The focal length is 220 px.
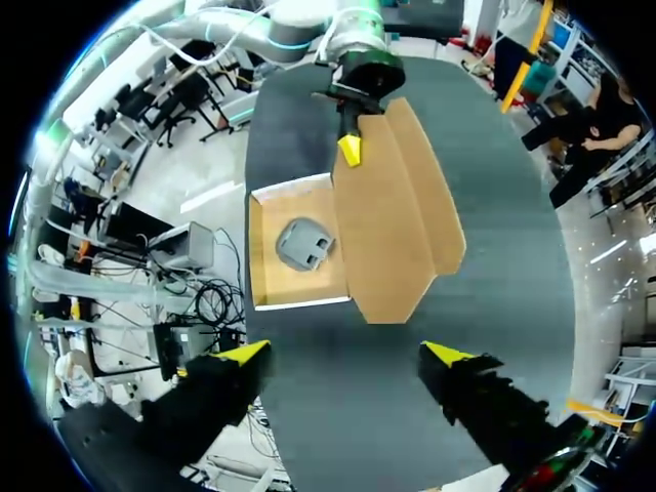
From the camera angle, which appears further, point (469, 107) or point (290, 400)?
point (469, 107)

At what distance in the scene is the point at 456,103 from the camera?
0.39 meters

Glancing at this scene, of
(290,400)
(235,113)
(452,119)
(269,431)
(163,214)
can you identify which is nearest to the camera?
(290,400)

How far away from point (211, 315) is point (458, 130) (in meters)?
1.31

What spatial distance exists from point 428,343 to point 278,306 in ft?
0.78

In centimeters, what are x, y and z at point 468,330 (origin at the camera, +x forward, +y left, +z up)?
(29.7, -20.7, -11.1)

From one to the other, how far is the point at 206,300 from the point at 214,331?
17.9cm

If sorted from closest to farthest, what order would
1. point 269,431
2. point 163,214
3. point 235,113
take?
1. point 269,431
2. point 235,113
3. point 163,214

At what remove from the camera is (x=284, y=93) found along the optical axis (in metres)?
0.45

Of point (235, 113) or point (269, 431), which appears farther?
point (235, 113)

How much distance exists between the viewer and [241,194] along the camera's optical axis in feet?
4.17

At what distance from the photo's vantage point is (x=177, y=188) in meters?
1.41

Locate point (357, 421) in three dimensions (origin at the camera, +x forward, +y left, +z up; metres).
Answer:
(0.286, -0.024, -0.263)

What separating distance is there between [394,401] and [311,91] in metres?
0.72

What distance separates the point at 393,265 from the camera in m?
0.22

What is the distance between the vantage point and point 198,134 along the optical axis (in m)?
1.54

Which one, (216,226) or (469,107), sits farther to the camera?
(216,226)

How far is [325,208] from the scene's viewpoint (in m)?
0.36

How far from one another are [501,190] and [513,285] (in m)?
0.20

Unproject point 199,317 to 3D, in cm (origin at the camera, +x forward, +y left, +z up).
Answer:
(99.3, 81.3, -30.7)

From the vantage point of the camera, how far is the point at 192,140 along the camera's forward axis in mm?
1539

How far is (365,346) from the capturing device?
0.31 m

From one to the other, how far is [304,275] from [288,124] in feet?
1.17
